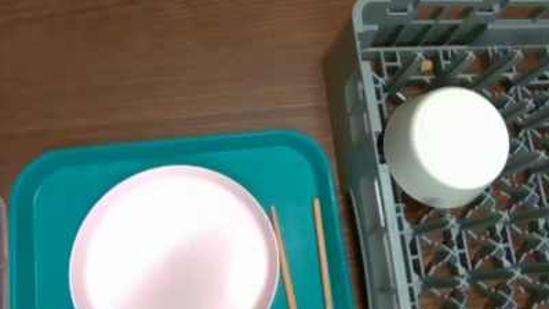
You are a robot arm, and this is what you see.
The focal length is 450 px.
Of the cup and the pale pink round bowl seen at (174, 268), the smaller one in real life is the cup.
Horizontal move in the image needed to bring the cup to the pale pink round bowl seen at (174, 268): left.
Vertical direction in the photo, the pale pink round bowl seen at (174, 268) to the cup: up.
